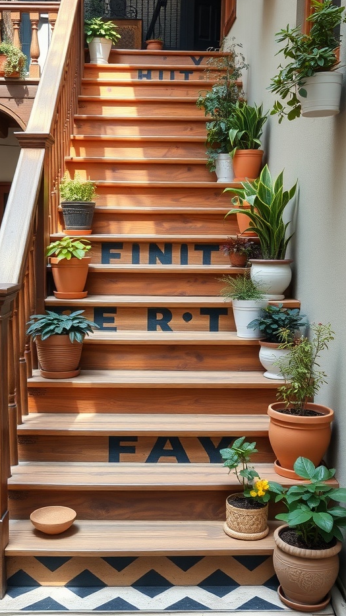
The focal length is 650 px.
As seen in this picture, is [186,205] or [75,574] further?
[186,205]

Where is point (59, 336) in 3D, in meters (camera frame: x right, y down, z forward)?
(-0.48, 0.12, 2.71)

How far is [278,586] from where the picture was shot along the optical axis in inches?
87.4

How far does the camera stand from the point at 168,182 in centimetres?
393

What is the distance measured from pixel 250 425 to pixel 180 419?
0.29m

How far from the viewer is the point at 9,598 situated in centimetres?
212

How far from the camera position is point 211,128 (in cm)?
414

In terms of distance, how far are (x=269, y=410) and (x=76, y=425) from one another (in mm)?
771

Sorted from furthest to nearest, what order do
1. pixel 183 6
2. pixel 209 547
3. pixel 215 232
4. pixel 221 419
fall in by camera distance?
pixel 183 6 > pixel 215 232 > pixel 221 419 > pixel 209 547

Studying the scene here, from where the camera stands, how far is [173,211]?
3690mm

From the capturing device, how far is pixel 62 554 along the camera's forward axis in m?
2.15

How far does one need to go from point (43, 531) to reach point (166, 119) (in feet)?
10.3

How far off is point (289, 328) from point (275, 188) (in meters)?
0.77

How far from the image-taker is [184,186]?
3894mm

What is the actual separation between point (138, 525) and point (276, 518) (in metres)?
0.55

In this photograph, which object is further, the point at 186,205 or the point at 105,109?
the point at 105,109

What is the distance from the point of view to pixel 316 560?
6.63ft

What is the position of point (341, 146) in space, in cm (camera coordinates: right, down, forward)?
(62, -60, 241)

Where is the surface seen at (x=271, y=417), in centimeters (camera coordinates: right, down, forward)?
(37, 41, 243)

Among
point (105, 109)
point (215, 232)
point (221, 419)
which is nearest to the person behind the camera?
point (221, 419)

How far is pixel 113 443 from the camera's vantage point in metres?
2.57

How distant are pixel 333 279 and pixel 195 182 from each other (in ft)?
5.59

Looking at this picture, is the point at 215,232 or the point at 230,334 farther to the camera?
the point at 215,232
